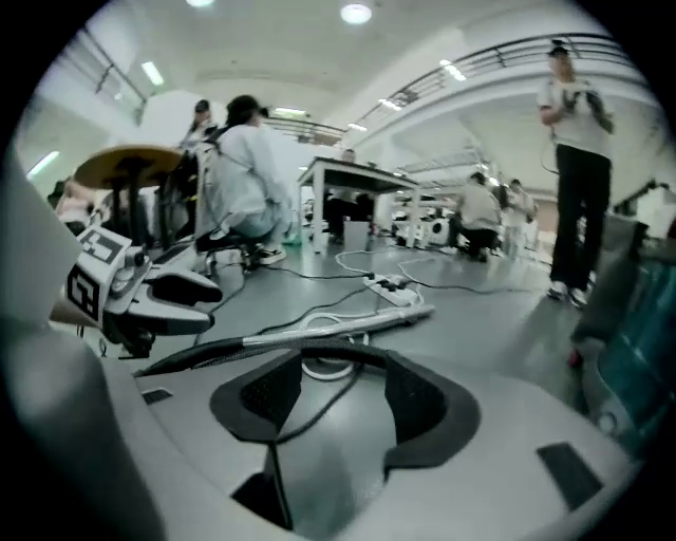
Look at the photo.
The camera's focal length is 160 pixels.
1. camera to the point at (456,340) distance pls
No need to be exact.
Looks like 34 cm.
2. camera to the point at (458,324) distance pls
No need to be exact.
Looks like 40 cm.
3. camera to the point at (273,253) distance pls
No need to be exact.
Looks like 101 cm.
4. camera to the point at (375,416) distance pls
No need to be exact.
Looks like 19 cm.
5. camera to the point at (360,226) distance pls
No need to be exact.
Looks like 132 cm.
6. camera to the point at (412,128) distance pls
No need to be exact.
Looks like 246 cm.
